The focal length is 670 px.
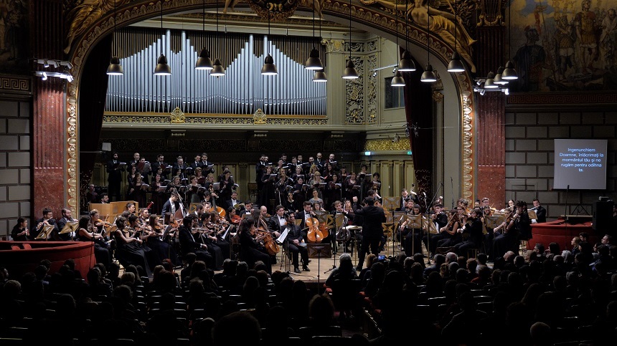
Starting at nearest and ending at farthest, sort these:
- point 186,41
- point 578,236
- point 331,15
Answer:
1. point 578,236
2. point 331,15
3. point 186,41

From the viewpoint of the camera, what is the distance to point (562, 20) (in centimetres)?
1678

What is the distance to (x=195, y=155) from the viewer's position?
71.6 feet

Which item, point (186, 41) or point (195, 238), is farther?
point (186, 41)

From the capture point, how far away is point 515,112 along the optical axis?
56.0ft

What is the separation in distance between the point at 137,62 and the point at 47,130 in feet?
21.9

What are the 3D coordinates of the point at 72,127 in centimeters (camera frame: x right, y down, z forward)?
(-512, -98, 1459)

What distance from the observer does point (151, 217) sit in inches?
525

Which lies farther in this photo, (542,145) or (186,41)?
(186,41)

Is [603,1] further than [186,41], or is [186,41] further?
[186,41]

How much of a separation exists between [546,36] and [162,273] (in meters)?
12.5

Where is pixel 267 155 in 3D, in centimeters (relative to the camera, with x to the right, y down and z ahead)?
(-136, -60, 2255)

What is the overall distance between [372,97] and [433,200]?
233 inches

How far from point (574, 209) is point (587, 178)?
0.85 m

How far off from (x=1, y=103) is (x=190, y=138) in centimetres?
835

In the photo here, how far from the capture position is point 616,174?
16812 mm

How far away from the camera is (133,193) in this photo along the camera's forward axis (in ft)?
58.8

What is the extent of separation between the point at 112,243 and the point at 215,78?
9.45 meters

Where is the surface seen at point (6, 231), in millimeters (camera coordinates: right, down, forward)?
(-6153, 1200, 13703)

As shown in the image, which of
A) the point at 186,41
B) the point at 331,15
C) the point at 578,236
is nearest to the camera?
the point at 578,236

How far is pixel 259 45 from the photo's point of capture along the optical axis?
22.0 m

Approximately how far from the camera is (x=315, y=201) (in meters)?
16.1

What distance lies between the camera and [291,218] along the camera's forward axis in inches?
559
